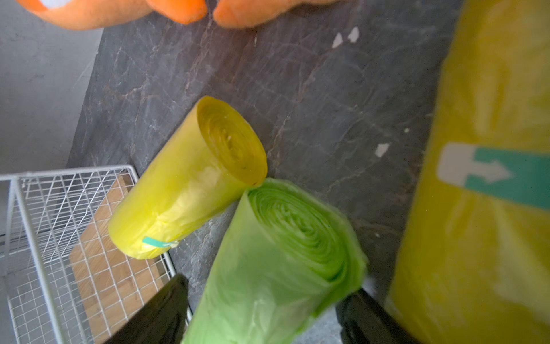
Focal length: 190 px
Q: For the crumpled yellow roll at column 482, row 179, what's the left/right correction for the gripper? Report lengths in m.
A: 0.052m to the right
